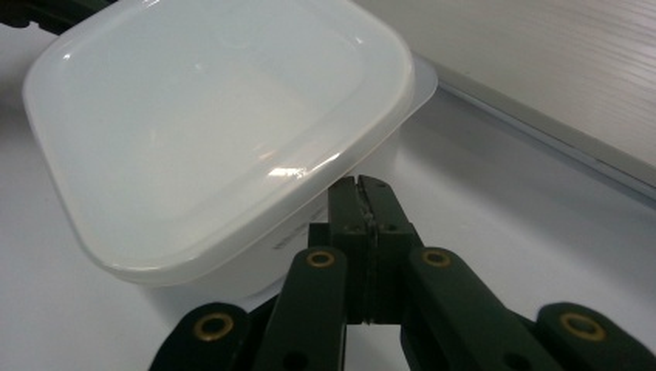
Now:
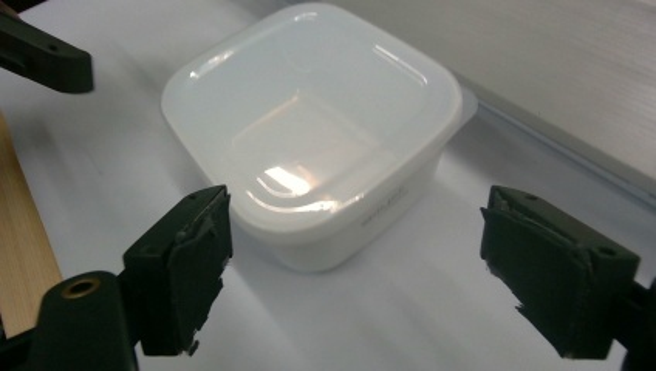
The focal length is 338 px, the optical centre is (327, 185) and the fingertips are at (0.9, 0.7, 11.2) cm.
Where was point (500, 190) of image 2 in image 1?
[361, 180]
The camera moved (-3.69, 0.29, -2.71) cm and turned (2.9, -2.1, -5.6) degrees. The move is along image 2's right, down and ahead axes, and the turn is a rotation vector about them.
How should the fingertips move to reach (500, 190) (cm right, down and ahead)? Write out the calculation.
Same point in image 1: (361, 180)
Lens distortion: small
Corrected for the turn = (361, 180) rotated by (-2.9, 2.1, 5.6) degrees = (373, 201)
Disparity in x = 373 - 500 = -127 px
Pixels from centre = 373 - 327 = 46 px
Depth = (focal length · move right - pixels from centre · move ahead) / disparity = (338 · (-3.69) - 46 · (-2.71)) / (-127) = (-1247.22 - (-124.66)) / (-127) = -1122.56 / (-127) = 8.8 cm
Right of the camera = (x - centre x) · depth / focal length = (500 - 327) · 8.8 / 338 = 4.5 cm
Down from the camera = (y - centre y) · depth / focal length = (190 - 185) · 8.8 / 338 = 0.1 cm
From the fingertips = (right, down, depth) - fingertips = (4.5, 0.1, 8.8) - (0.9, 0.7, 11.2) = (3.6, -0.6, -2.4) cm
Would closing now pinch that exact spot? maybe
